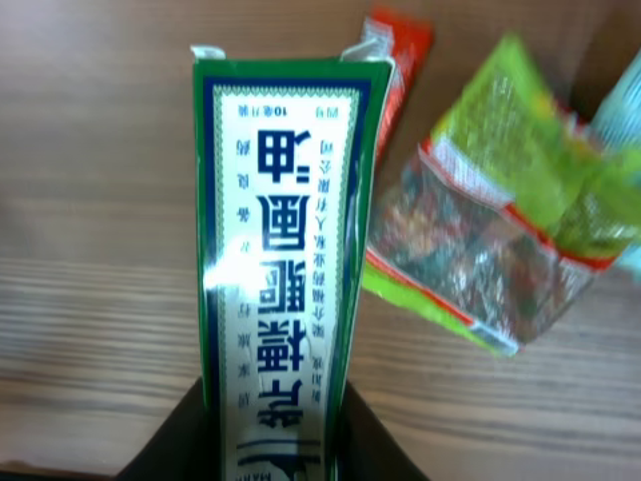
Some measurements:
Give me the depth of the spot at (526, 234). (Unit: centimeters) 23.6 cm
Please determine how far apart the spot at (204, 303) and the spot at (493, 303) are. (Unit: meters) 0.228 m
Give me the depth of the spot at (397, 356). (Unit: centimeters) 31.9 cm
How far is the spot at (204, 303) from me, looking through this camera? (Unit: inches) 2.9 in
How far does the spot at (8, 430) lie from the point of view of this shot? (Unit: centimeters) 36.1 cm
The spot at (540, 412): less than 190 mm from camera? Nope
